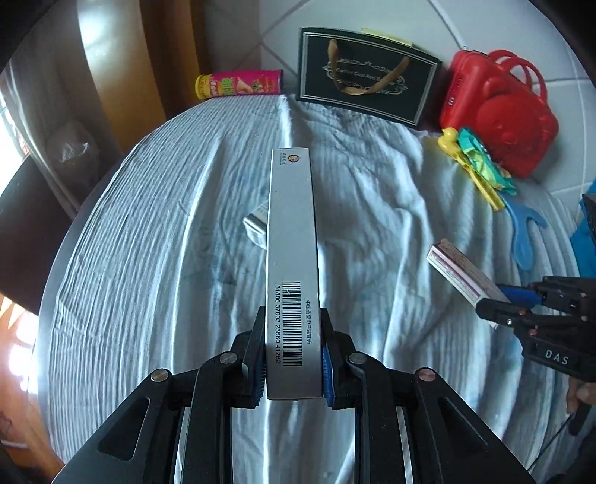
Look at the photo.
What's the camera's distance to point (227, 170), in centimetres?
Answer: 29.1 centimetres
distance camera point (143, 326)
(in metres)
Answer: 0.183 metres
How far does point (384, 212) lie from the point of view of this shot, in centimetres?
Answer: 25.6 centimetres
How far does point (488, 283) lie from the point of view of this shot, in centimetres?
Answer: 14.7 centimetres
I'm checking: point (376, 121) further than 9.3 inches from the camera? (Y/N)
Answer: Y
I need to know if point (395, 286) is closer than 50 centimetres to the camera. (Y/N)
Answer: Y
